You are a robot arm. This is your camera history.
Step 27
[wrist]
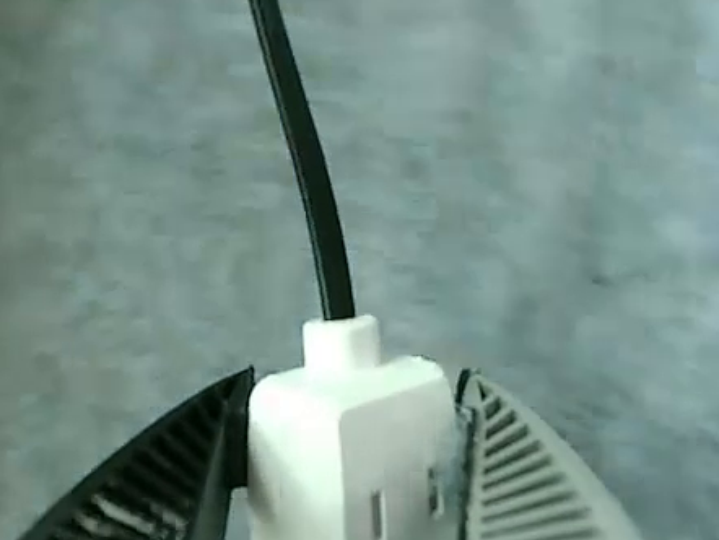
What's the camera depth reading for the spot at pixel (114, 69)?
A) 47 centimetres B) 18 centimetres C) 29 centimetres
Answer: B
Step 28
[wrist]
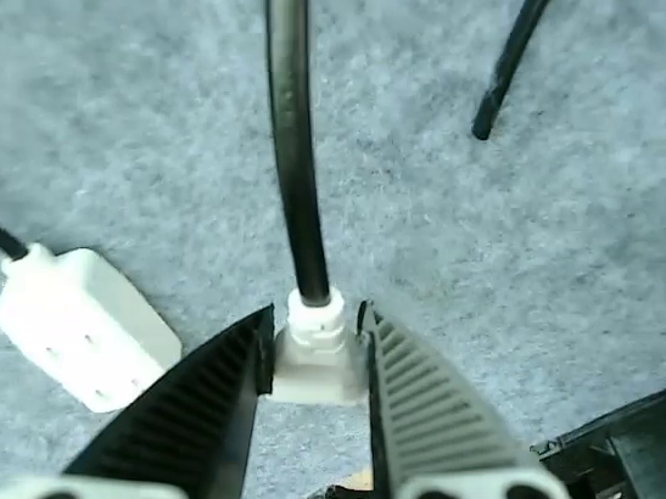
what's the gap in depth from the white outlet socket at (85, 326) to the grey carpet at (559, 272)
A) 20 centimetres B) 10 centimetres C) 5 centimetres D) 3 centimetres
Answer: D
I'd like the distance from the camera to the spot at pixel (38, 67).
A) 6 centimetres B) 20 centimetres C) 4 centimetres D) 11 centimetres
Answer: D
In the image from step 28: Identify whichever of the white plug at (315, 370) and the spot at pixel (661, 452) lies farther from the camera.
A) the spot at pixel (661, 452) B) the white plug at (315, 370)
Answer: A
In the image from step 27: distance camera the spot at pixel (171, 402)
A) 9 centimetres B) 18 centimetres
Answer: B
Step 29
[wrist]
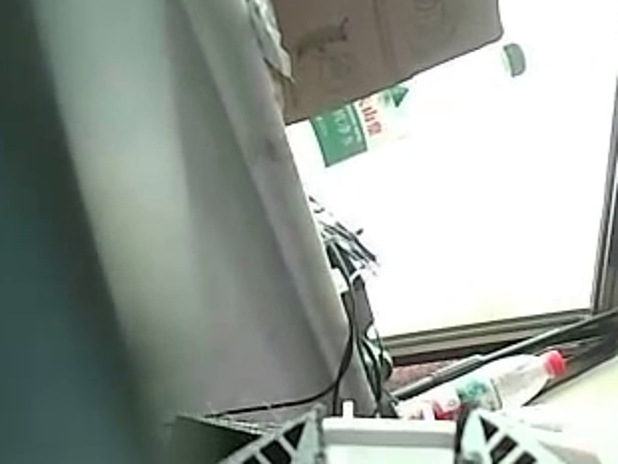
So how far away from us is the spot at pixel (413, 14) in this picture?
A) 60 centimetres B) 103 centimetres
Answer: A
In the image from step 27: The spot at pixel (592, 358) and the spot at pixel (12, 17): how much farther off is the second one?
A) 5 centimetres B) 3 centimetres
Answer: A
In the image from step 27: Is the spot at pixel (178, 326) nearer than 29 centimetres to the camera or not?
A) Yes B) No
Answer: A
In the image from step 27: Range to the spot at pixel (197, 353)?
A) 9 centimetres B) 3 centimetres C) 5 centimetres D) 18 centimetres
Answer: D
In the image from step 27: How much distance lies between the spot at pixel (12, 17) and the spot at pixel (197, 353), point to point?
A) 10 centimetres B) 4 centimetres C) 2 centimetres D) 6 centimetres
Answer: A
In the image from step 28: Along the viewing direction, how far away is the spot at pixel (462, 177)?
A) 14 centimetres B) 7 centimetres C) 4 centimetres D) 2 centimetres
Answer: A
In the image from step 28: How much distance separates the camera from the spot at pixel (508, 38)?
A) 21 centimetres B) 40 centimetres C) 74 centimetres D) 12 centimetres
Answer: D
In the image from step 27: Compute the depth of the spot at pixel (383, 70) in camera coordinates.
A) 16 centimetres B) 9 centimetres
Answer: A
